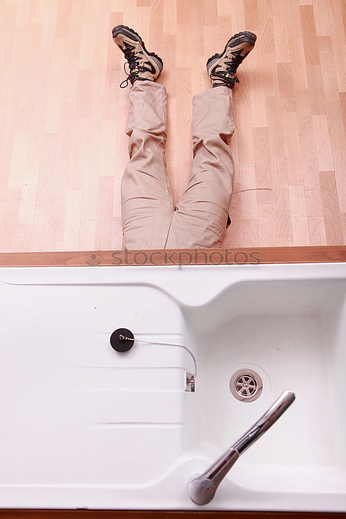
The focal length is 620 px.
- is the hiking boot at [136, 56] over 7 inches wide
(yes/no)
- No
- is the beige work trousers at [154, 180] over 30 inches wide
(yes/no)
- No
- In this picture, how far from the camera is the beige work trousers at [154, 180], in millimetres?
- About 2249 millimetres from the camera.
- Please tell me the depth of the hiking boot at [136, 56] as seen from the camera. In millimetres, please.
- About 2501 millimetres.
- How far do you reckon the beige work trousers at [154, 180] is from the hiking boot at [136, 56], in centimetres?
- ~58.9 centimetres
